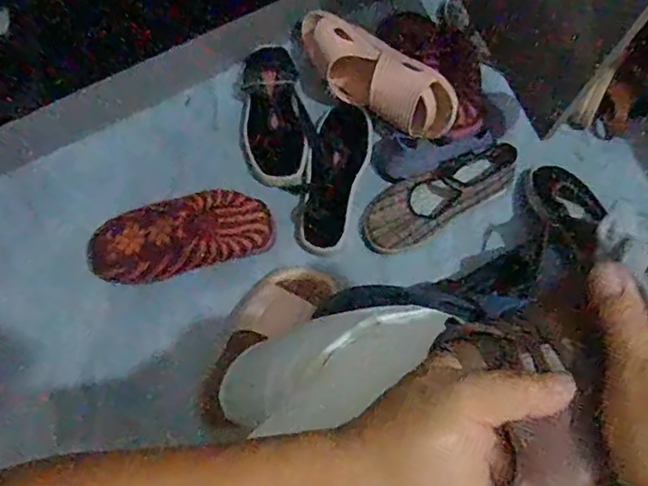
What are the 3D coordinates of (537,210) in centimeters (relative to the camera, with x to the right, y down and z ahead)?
(29.1, -4.4, 76.3)

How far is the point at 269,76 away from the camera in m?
0.852

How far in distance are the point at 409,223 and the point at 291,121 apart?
0.753 feet

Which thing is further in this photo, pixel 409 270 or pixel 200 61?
pixel 200 61

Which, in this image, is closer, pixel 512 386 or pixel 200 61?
pixel 512 386

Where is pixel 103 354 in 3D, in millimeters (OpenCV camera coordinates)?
(-282, 143, 733)

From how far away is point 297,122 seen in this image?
2.709 feet

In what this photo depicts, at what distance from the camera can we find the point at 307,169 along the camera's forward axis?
0.804m

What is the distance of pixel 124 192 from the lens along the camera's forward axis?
0.800 metres

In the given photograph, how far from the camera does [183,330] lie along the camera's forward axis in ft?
2.432

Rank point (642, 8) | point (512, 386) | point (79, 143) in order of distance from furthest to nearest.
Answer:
point (79, 143)
point (642, 8)
point (512, 386)

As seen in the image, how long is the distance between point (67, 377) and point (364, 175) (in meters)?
0.469

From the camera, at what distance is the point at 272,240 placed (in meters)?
0.764

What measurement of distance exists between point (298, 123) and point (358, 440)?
631 millimetres

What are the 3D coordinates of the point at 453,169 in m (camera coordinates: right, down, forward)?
(0.180, -0.102, 0.781)

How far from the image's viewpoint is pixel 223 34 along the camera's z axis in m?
0.870

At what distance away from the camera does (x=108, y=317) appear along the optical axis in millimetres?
752

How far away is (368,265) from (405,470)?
20.22 inches

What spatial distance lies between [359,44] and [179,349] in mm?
479

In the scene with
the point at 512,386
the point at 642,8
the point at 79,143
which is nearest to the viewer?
the point at 512,386

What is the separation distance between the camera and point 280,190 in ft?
2.630

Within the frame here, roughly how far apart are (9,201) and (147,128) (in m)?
0.210

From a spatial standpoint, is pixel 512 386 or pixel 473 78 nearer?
pixel 512 386
